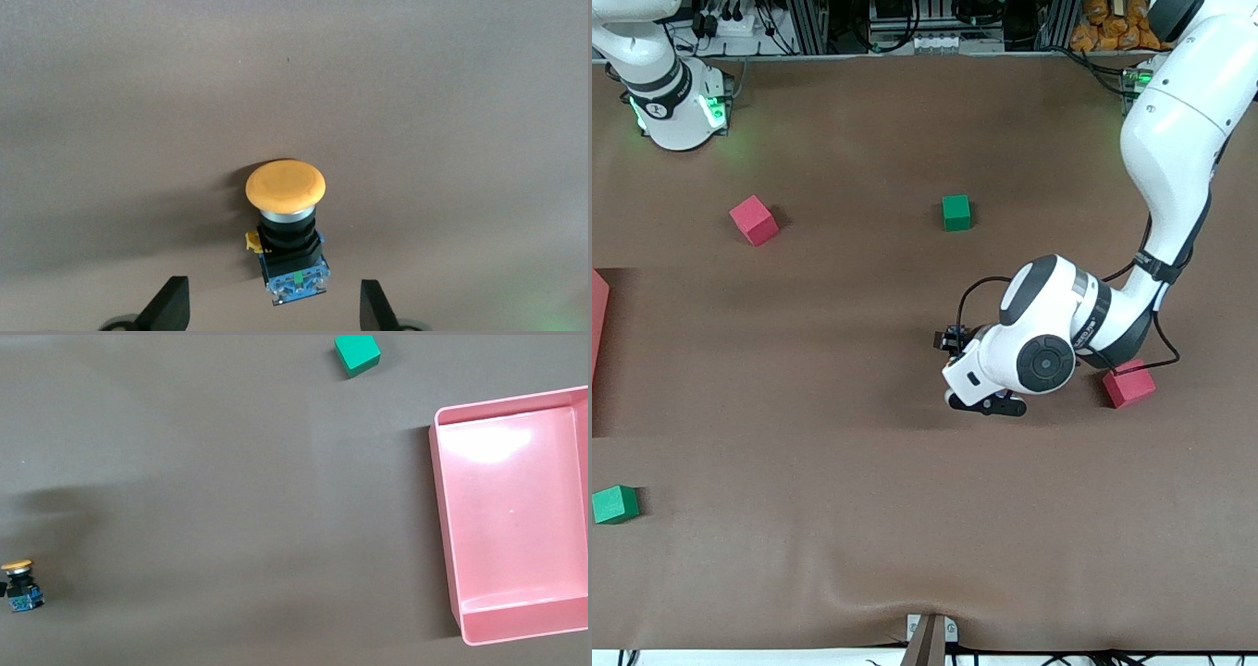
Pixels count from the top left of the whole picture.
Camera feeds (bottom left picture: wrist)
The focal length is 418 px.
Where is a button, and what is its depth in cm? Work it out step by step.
Position in the image: (21, 584)
Edge pixels: (13, 562), (29, 609)
Apparent size = sqrt((29 - 13)**2 + (609 - 562)**2) = 50 px
True size ~ 7.7 cm
Depth = focal length * true size / apparent size = 418 * 7.7 / 50 = 64.4 cm
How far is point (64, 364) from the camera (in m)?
0.640
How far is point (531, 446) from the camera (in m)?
0.630
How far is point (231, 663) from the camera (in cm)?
68.1
